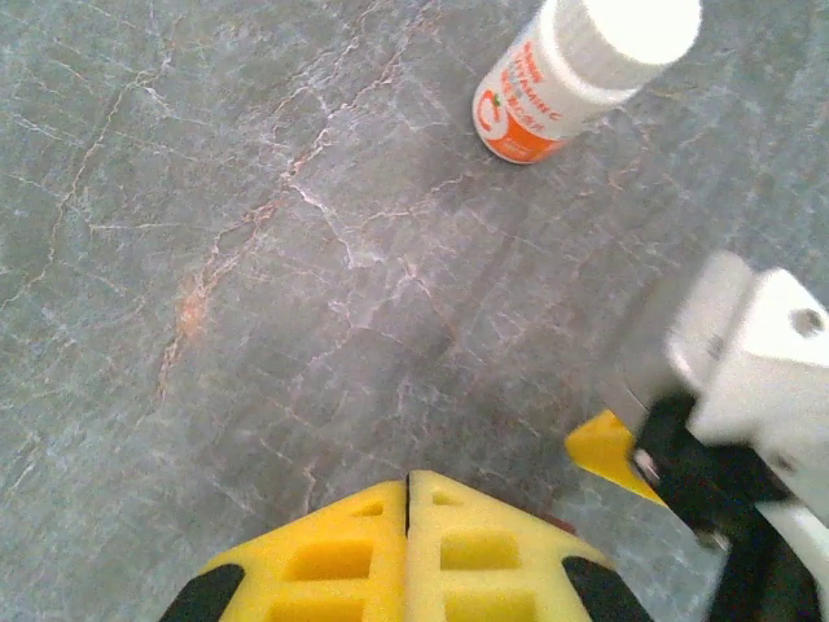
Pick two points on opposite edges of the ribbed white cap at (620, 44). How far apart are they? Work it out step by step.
Physical span ≈ 3.8 cm
Edge pixels: (558, 44), (692, 44)
Apparent span = 692 - 558 = 134 px
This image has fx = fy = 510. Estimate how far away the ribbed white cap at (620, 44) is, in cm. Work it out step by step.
Depth = focal length × physical span / apparent span = 510 × 3.8 / 134 = 14.5 cm
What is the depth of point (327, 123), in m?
0.204
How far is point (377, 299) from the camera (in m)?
0.203
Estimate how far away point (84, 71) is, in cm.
18.1
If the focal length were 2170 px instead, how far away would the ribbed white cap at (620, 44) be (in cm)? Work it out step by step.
Depth = focal length × physical span / apparent span = 2170 × 3.8 / 134 = 61.5 cm
